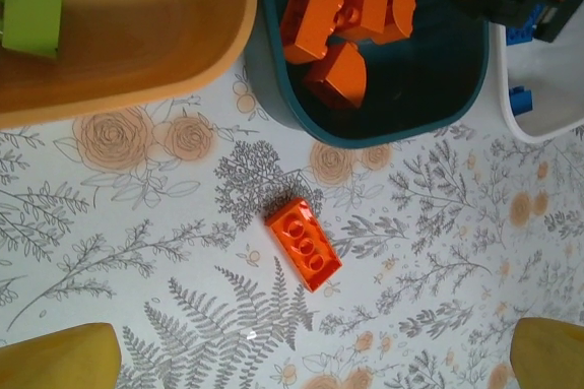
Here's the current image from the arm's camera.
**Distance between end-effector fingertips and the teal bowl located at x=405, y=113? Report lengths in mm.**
Roughly 212 mm.

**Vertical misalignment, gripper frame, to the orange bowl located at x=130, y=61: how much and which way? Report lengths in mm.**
43 mm up.

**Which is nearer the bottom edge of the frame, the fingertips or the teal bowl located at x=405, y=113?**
The fingertips.

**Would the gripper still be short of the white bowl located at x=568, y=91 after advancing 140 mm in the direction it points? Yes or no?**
Yes.

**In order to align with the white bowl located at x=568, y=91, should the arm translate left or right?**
Right.

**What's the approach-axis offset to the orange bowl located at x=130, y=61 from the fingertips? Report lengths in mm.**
Roughly 152 mm.

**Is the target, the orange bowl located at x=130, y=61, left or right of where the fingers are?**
Left.

